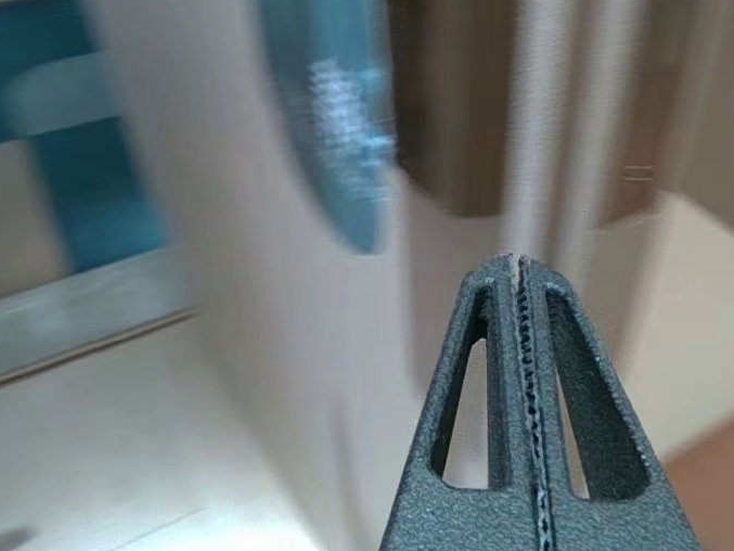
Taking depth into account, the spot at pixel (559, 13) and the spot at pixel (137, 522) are 45.3 in apart.
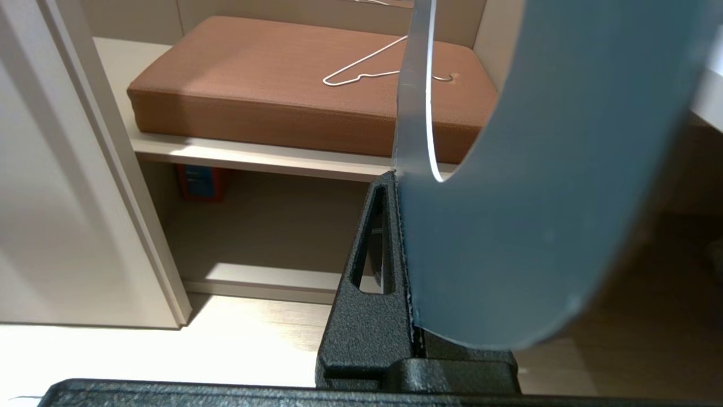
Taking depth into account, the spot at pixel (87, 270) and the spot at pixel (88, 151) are 11.6 in apart.
